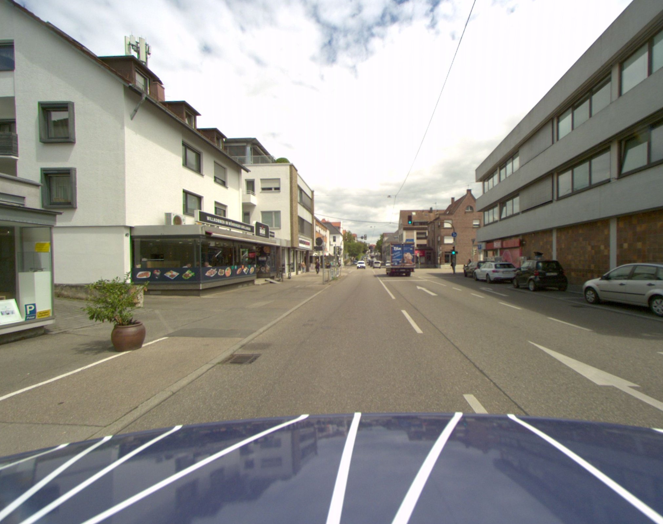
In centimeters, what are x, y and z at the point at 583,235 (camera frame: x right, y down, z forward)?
(1408, -148, 1542)

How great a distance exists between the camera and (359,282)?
23.1 m

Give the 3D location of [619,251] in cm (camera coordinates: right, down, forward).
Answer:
(1350, -46, 1278)

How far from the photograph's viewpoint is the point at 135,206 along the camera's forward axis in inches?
540

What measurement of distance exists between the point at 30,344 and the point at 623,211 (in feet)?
64.4

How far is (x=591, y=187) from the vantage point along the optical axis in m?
14.8

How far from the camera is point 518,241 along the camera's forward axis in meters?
23.2

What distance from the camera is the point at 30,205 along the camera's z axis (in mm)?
6912

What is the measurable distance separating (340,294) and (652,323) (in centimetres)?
1154

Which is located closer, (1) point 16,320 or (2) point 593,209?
(1) point 16,320

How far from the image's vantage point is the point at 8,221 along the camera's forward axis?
5906 mm

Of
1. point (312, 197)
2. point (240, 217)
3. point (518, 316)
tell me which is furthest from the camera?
point (312, 197)

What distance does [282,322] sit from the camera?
8483 mm

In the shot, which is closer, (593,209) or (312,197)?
(593,209)

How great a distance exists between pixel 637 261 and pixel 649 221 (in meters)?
1.76

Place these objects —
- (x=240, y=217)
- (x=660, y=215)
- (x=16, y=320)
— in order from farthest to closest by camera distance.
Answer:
(x=240, y=217) > (x=660, y=215) > (x=16, y=320)

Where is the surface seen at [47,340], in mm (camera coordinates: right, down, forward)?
(-5730, 1605, 6661)

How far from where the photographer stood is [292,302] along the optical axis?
1248 centimetres

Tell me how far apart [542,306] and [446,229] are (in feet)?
150

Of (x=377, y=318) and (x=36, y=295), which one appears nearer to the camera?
(x=36, y=295)

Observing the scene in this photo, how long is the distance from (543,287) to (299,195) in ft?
84.7

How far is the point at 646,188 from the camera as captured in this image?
10.7 m

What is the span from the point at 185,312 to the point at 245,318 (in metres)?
2.27
